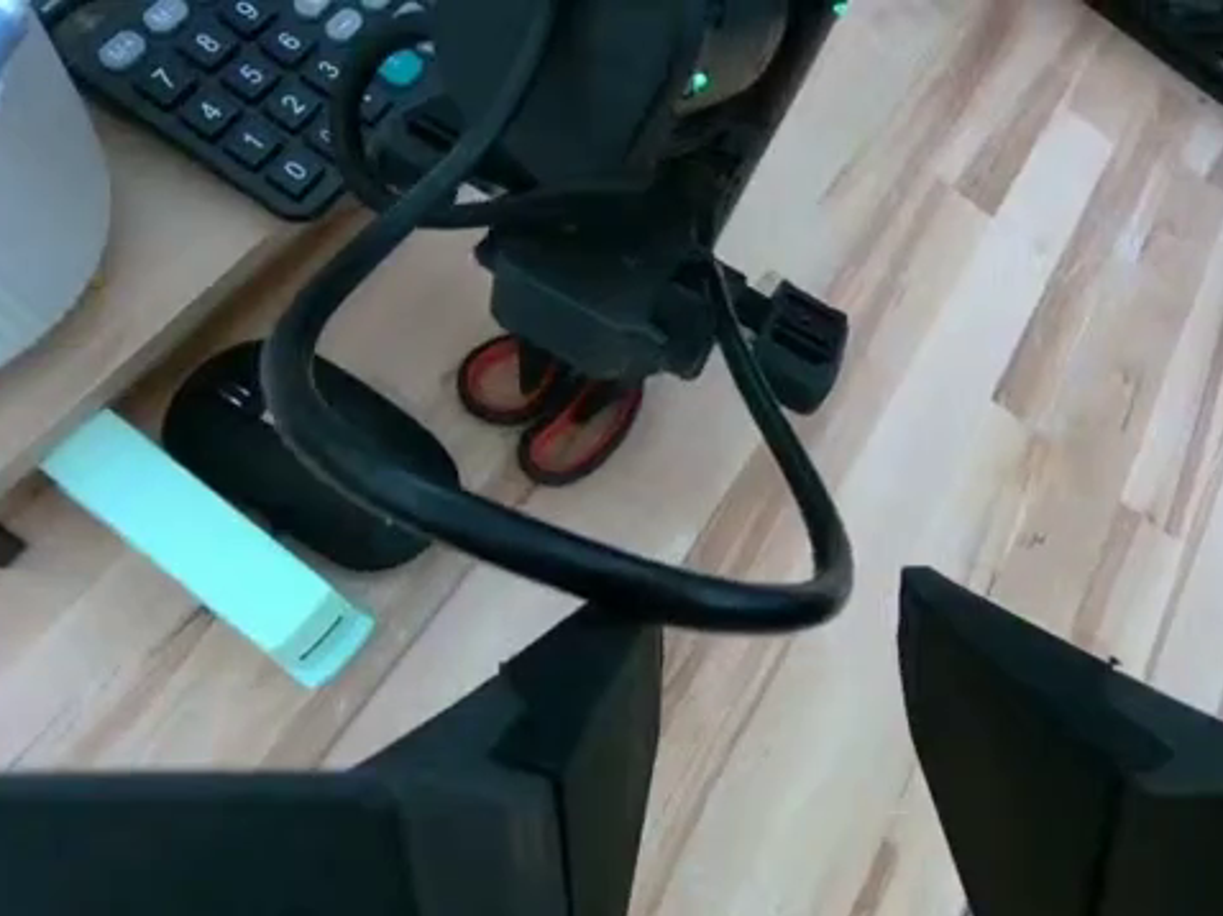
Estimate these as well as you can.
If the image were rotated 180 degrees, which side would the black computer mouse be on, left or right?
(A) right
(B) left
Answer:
(A) right
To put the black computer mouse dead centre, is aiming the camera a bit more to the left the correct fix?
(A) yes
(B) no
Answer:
(A) yes
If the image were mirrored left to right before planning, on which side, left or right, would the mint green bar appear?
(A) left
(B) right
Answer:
(B) right
